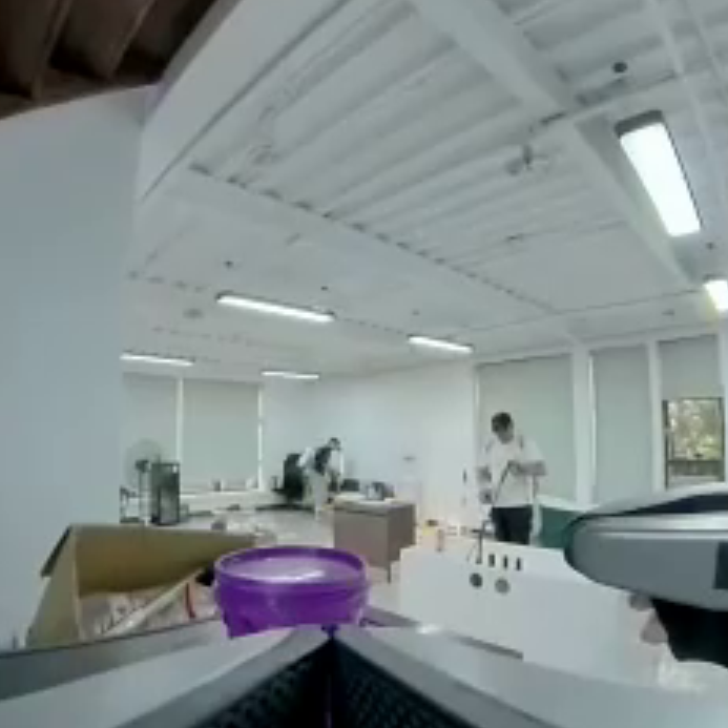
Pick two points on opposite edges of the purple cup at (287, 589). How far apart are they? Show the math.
Physical span ≈ 15.6 cm
Opposite edges: (216, 592), (370, 586)
Span in the image = sqrt((370 - 216)^2 + (592 - 586)^2) = 154 px
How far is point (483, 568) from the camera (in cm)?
309.0
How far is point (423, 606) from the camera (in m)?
3.46
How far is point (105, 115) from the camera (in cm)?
158.9
